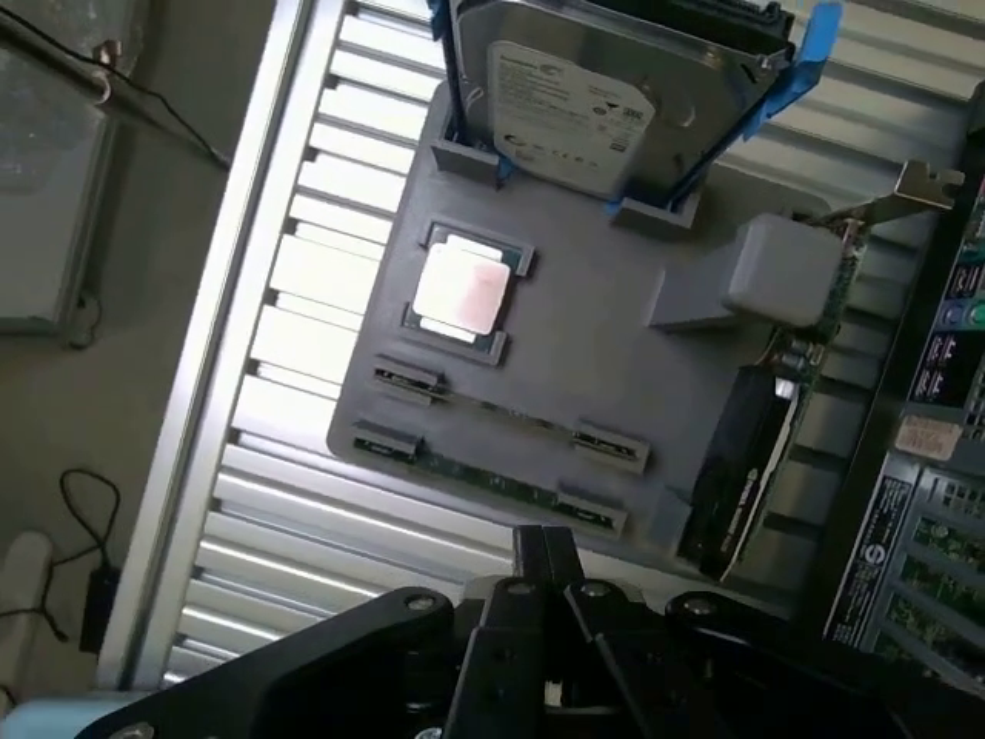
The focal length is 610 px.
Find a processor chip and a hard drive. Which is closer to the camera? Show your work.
Processor chip: at (464, 284), depth: about 30.5 cm
Hard drive: at (607, 96), depth: about 20.5 cm
Comparison: 20.5 < 30.5
Closer: hard drive
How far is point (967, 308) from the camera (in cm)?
28.2
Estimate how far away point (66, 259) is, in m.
1.053
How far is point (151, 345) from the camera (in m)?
1.190
